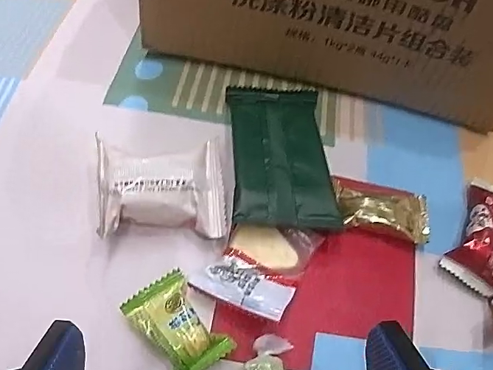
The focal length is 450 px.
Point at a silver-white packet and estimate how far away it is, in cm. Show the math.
Location: (158, 188)
Edges: (97, 185), (226, 188)
Apparent size = √((226 - 97)² + (188 - 185)²) = 129 px
True size ≈ 5.9 cm
Distance from the camera = focal length × true size / apparent size = 450 × 5.9 / 129 = 20.6 cm
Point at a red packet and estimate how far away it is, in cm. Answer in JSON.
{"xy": [482, 239], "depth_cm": 20.7}
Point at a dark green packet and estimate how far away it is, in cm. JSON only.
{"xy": [281, 158], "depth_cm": 22.4}
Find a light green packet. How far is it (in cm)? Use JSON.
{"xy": [174, 324], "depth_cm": 18.4}
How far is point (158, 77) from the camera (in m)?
0.264
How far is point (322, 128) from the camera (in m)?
0.255
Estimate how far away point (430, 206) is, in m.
0.236
